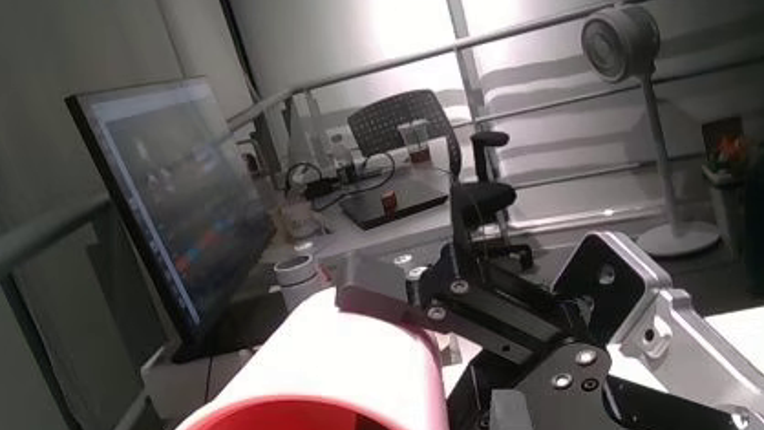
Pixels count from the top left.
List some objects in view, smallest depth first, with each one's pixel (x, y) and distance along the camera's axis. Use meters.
1. black computer monitor: [167, 156], 1.123 m
2. black laptop: [364, 209], 1.815 m
3. clear plastic bottle: [342, 161], 2.326 m
4. white pedestal fan: [620, 43], 2.614 m
5. black office chair: [477, 202], 3.058 m

